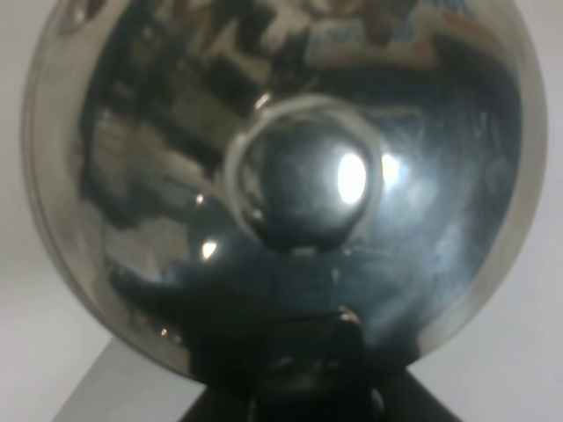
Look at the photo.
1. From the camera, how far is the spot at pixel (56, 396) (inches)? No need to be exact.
12 inches
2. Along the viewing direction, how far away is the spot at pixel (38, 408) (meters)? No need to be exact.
0.31 meters
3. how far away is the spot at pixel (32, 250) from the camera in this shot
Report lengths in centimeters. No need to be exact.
23 centimeters
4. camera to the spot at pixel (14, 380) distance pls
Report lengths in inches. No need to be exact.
11 inches
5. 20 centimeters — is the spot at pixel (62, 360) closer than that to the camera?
nope
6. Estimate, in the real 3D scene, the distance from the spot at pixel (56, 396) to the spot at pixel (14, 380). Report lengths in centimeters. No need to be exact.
5 centimeters
